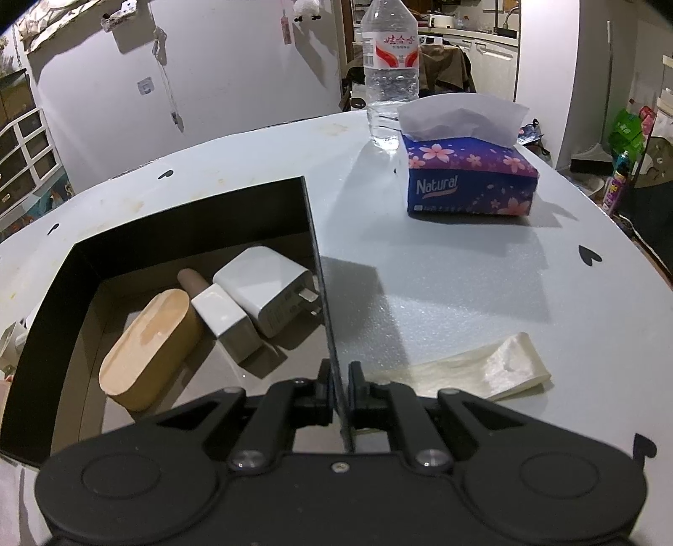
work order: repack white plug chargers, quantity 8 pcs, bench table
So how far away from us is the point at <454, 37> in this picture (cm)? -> 157.4
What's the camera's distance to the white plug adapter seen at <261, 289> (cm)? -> 17.9
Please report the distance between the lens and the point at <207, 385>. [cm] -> 17.0
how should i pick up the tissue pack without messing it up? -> hold it gently by the sides so you don't crush it or tug the loose tissue on top.
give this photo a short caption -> gripper at a box of chargers
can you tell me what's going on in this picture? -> a black gripper is over a white table, pinching the edge of an open box with white chargers and a tan oval piece inside, with a tissue pack and a clear bottle further back.
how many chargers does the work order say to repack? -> 8 pcs
